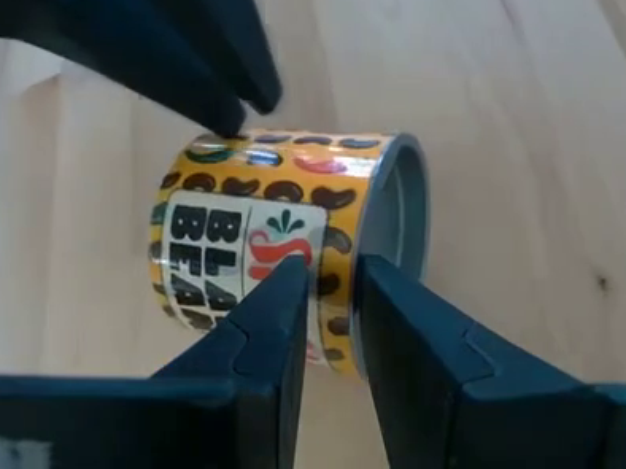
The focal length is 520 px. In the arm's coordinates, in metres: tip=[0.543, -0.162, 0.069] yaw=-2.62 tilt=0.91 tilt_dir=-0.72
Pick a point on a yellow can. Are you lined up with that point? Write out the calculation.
Yellow can: at (278, 239)
Going straight down, the gripper lands at: (329, 277)
Offset right in the image ≈ -0.011 m
Offset up in the image ≈ 0.010 m
Image right, in the arm's axes = (cos(yaw), sin(yaw)) = (cos(-2.62), sin(-2.62)) = (-0.867, -0.498)
Image up, in the arm's axes = (-sin(yaw), cos(yaw)) = (0.498, -0.867)
Move = offset right × image right + offset up × image up = -0.011 × (-0.867, -0.498) + 0.010 × (0.498, -0.867) = (0.015, -0.003) m
New position = tip + move = (0.543, -0.162) + (0.015, -0.003) = (0.558, -0.165) m
Distance to move = √(0.015² + (-0.003)²) = 0.015 m
Lined up (within 0.02 m)? 0.015 < 0.02, so yes
